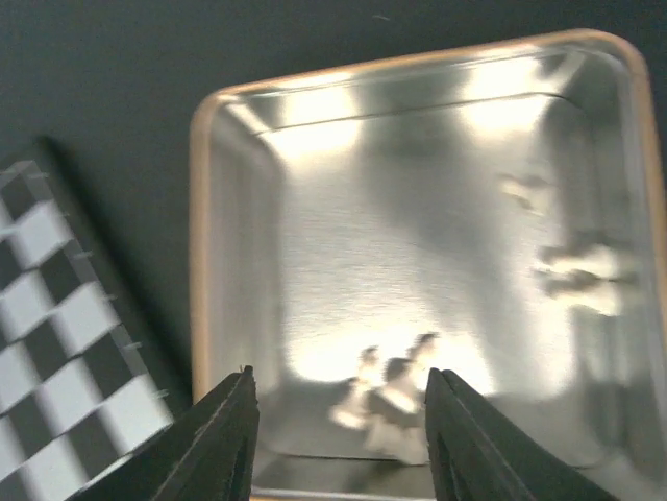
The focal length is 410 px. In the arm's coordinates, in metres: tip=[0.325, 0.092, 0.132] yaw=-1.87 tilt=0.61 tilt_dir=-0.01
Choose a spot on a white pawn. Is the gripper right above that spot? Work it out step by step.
White pawn: pixel (348, 412)
Spot straight below the gripper: (384, 344)
Error right in the image ~ -0.017 m
Error up in the image ~ -0.033 m
Image right, in the arm's axes = (cos(yaw), sin(yaw)) = (cos(-1.87), sin(-1.87)) = (-0.295, -0.956)
Image up, in the arm's axes = (-sin(yaw), cos(yaw)) = (0.956, -0.295)
Move = error right * image right + error up * image up = -0.017 * (-0.295, -0.956) + (-0.033) * (0.956, -0.295) = (-0.027, 0.026) m
New position = tip + move = (0.325, 0.092) + (-0.027, 0.026) = (0.298, 0.118) m
Length of the move = sqrt((-0.027)**2 + 0.026**2) = 0.037 m
Lined up (within 0.02 m)? 0.037 >= 0.02, so no
